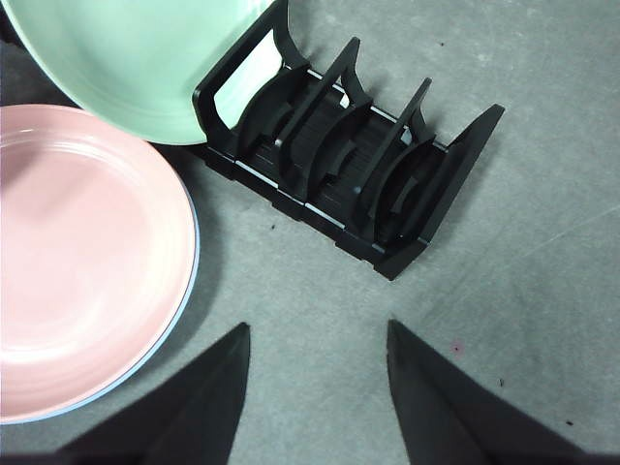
- What move in the gripper's own frame would carry the fingertips to the green plate seen at x=135, y=58?
- 0.12 metres left, 0.07 metres up, 0.21 metres forward
- Could you tell me how far to the left or right the pink plate seen at x=77, y=261 is from the fingers?
- 0.16 metres left
- Range to the pink plate seen at x=77, y=261?
- 0.30 metres
